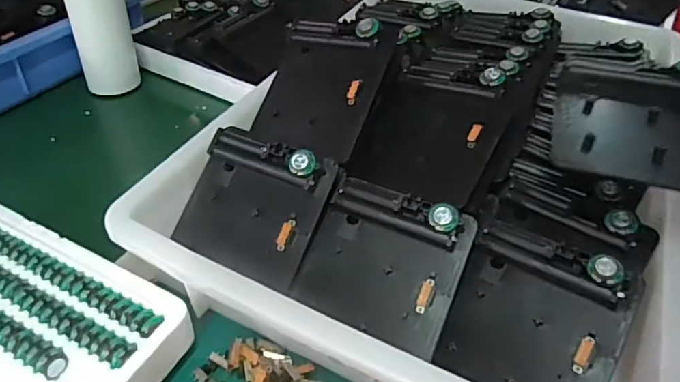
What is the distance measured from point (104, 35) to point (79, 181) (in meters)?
0.195

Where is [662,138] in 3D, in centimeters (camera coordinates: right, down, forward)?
(21.0, -3.5, 34.3)

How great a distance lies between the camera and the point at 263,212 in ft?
1.336

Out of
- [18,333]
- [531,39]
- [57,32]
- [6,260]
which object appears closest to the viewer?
[18,333]

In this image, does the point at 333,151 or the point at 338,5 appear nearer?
the point at 333,151

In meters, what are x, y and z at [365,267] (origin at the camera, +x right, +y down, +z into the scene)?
(0.018, 0.054, 0.387)

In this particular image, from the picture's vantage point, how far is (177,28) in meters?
0.649

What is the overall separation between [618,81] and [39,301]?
44.7cm

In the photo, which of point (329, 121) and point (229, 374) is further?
point (329, 121)

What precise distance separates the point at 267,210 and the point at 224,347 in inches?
4.01

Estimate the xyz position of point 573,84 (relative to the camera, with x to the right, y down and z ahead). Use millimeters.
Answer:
(174, -80, 386)

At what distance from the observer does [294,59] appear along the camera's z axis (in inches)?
19.10

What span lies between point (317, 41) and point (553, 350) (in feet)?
1.030

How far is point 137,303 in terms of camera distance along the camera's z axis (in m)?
0.375

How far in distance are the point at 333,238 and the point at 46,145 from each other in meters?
0.439

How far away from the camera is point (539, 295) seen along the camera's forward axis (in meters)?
0.369

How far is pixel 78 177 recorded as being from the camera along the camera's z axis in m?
0.668

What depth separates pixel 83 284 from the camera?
38.5cm

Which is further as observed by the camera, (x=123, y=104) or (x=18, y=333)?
(x=123, y=104)

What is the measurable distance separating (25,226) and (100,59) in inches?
10.52

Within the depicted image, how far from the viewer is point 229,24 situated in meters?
0.643

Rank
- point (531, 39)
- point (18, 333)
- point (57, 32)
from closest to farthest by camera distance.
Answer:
point (18, 333)
point (531, 39)
point (57, 32)

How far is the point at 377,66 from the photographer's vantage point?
1.431ft
